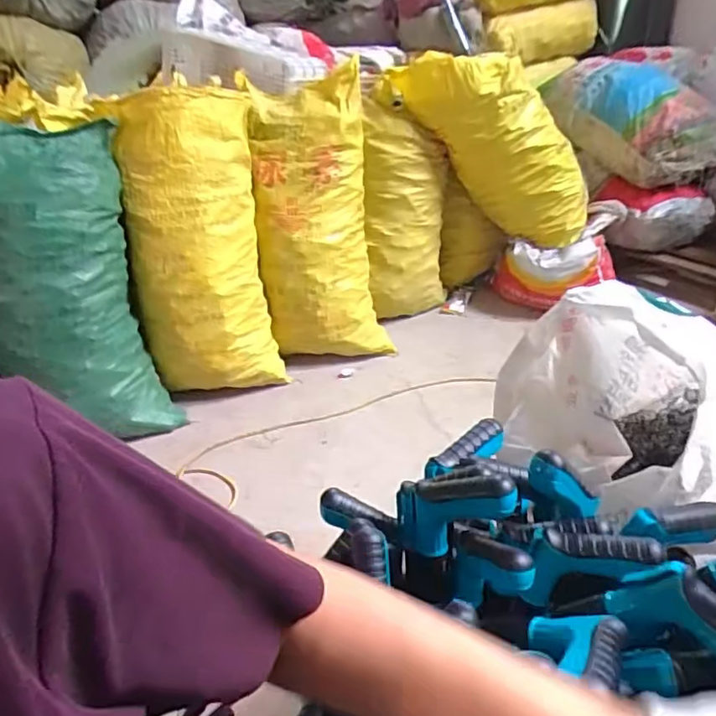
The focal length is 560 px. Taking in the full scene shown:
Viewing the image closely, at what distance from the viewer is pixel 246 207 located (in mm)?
1572

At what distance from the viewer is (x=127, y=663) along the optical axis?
0.230m

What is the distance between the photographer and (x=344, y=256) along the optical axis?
1.725m

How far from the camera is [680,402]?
0.961 m

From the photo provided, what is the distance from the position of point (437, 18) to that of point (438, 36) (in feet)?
0.470

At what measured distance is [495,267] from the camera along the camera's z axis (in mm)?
2061

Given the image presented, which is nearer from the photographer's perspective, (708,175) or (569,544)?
(569,544)

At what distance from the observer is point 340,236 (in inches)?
66.48

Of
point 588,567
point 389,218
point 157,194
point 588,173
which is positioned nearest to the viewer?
point 588,567

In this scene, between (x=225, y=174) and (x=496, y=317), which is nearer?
(x=225, y=174)

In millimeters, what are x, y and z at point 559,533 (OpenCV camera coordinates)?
(198, 172, 549)

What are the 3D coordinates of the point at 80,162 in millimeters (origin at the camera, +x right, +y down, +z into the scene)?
(-685, -484, 1383)

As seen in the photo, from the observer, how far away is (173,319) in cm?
158.6

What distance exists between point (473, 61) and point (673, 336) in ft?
4.157

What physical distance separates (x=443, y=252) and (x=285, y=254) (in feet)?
2.497

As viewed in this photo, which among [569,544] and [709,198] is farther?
[709,198]

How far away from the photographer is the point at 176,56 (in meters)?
2.023

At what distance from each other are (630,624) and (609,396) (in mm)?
372

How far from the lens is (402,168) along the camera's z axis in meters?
1.810

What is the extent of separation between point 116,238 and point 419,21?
161.1 cm

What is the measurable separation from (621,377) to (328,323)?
41.75 inches

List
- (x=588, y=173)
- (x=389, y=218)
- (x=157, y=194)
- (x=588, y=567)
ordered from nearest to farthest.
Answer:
1. (x=588, y=567)
2. (x=157, y=194)
3. (x=389, y=218)
4. (x=588, y=173)

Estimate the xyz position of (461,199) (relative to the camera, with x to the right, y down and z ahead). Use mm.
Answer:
(387, -591, 2090)
